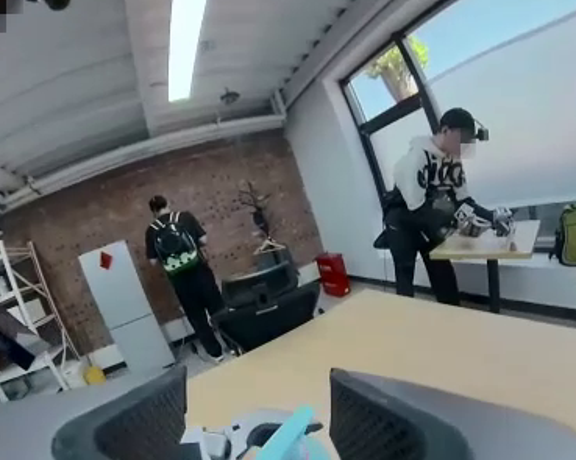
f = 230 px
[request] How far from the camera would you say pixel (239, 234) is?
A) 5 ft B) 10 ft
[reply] B)
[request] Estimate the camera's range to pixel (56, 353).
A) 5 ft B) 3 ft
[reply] A)
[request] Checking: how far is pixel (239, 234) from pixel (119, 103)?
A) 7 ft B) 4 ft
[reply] A)
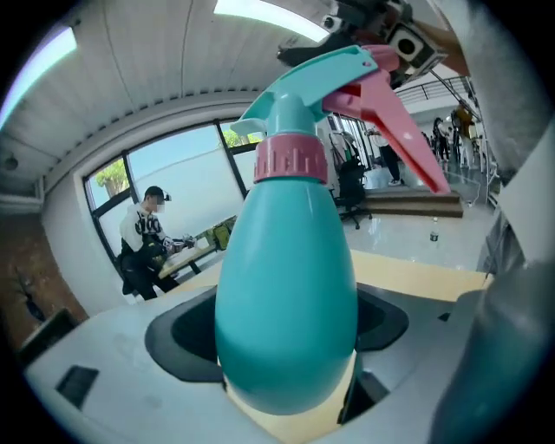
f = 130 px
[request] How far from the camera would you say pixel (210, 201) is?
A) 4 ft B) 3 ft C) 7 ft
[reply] C)
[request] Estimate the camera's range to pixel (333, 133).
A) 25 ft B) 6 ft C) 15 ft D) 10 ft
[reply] D)
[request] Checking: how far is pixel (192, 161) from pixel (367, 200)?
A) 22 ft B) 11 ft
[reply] B)
